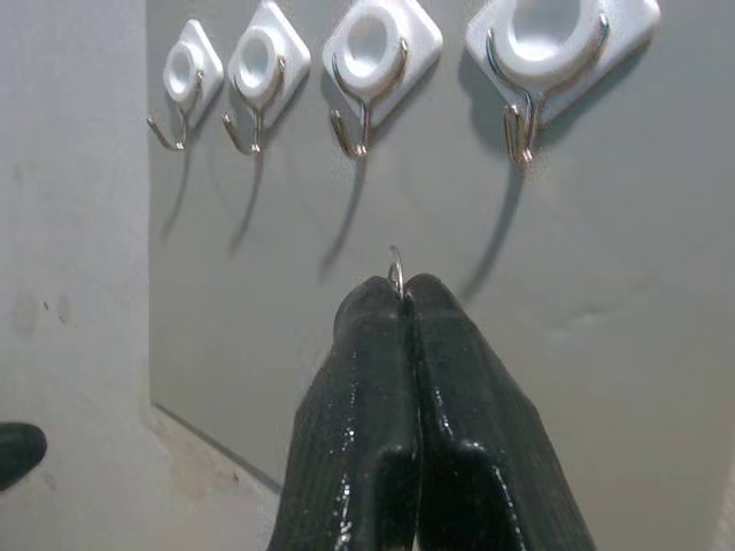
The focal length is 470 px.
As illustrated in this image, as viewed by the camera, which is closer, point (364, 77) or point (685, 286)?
point (685, 286)

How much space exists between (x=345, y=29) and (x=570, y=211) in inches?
3.86

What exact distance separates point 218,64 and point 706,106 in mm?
186

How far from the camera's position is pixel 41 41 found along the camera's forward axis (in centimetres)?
33.3

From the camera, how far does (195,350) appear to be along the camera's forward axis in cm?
24.7

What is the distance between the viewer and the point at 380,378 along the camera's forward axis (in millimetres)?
63

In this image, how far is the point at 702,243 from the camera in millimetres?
111

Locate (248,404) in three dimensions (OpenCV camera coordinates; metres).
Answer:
(-0.057, 0.064, 0.221)

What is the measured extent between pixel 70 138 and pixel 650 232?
0.352m

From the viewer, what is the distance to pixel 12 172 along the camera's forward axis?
1.305ft

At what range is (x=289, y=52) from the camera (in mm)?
181

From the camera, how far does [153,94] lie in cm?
24.8

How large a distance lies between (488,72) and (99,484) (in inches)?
15.14

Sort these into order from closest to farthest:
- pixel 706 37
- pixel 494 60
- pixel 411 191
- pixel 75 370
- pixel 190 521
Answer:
pixel 706 37
pixel 494 60
pixel 411 191
pixel 190 521
pixel 75 370

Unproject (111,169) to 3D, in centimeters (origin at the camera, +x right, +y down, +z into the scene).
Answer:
(-15.9, -6.3, 28.7)

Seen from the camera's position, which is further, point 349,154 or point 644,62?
point 349,154

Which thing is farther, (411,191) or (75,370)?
(75,370)

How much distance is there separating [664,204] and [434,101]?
0.073m

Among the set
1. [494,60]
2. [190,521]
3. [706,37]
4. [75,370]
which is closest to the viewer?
[706,37]

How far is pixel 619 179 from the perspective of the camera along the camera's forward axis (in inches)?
4.76

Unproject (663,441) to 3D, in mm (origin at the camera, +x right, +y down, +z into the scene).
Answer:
(75, 44, 119)

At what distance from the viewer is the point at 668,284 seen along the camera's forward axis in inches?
4.55
